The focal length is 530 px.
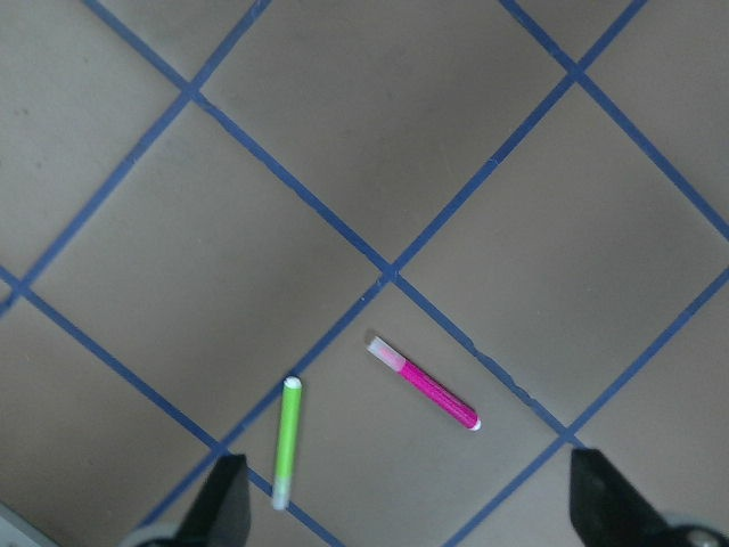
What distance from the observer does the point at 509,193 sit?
18.99 inches

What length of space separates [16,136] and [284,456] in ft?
1.238

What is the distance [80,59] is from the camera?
1.492ft

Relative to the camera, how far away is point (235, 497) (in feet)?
0.432

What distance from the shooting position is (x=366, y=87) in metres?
0.464

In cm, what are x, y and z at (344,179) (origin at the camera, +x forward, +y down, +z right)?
(47.7, -8.5, -2.0)

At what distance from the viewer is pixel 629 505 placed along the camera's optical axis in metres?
0.114

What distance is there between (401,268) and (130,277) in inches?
9.85

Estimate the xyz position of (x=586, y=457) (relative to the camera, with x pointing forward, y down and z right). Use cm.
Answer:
(13.6, 4.7, 5.6)

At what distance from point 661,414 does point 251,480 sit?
1.348ft

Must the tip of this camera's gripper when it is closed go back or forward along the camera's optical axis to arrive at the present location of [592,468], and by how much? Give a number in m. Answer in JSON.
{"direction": "back", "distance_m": 0.029}

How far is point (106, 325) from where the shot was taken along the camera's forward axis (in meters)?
0.495

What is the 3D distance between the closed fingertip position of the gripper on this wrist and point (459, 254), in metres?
0.347

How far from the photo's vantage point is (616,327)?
0.506 meters

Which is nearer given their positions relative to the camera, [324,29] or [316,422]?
[324,29]

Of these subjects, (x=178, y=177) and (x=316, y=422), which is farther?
(x=316, y=422)

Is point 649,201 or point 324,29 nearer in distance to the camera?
point 324,29

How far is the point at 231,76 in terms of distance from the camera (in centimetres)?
46.0

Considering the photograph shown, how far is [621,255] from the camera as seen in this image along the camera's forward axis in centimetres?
49.5

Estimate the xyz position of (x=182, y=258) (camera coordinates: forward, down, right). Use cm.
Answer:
(48.6, -1.4, -16.9)

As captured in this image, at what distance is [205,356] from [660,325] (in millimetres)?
435

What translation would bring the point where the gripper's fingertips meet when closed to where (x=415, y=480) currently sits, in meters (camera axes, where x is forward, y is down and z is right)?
(0.369, 0.149, 0.036)

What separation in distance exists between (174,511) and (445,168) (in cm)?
42.7

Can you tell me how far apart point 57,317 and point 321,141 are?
0.968 feet

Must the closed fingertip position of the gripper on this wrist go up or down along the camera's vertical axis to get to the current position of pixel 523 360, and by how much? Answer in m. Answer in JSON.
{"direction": "down", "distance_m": 0.026}
